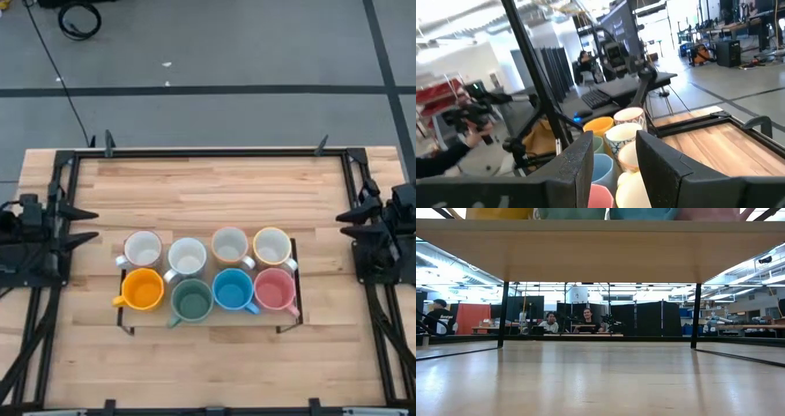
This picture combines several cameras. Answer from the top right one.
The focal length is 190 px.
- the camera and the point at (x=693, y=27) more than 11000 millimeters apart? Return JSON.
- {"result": false}
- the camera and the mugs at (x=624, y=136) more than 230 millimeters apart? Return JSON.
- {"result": true}
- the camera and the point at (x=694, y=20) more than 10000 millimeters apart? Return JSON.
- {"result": false}
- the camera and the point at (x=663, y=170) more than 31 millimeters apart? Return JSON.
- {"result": true}
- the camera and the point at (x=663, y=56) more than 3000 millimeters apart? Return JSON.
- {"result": true}
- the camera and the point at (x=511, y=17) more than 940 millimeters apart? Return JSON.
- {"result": false}
